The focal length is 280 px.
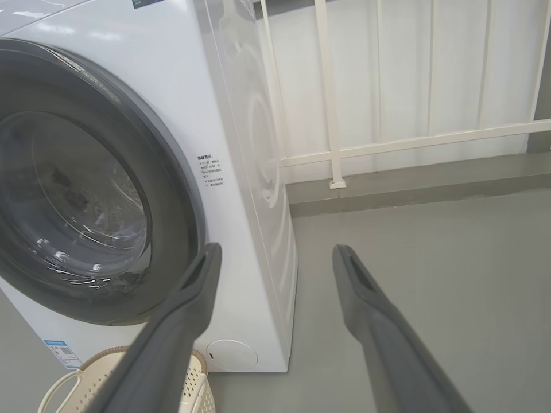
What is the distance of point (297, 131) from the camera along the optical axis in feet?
3.73

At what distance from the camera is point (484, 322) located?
0.59 meters

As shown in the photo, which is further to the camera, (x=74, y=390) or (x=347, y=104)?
(x=347, y=104)

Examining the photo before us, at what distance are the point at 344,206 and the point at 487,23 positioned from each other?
79.4 cm

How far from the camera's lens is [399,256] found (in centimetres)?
84.7

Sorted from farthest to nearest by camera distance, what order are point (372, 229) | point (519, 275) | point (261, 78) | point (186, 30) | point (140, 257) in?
point (372, 229), point (519, 275), point (261, 78), point (140, 257), point (186, 30)

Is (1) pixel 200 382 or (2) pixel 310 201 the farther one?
(2) pixel 310 201

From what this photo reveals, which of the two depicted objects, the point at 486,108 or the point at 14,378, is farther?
the point at 486,108

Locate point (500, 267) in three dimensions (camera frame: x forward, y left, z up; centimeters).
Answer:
(72.7, -58.4, -15.8)

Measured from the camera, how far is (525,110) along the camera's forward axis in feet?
3.42

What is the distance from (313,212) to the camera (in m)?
1.13

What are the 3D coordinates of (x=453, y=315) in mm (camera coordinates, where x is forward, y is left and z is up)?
(620, -393, -242)

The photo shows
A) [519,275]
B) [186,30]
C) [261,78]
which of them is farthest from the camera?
[519,275]

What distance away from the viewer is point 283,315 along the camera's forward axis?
0.56m

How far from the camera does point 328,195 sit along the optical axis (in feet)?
3.72

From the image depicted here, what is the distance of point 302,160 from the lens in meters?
1.13

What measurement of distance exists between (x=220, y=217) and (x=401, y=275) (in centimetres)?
58.6

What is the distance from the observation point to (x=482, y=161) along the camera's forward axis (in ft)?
3.77

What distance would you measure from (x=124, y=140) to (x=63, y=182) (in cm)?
20.4

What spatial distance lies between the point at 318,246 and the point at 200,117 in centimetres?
69.7

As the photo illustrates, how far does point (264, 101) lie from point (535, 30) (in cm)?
104.2

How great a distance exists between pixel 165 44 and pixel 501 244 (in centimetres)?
96.4

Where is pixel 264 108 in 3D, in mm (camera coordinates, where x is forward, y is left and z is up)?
(595, 25, 209)
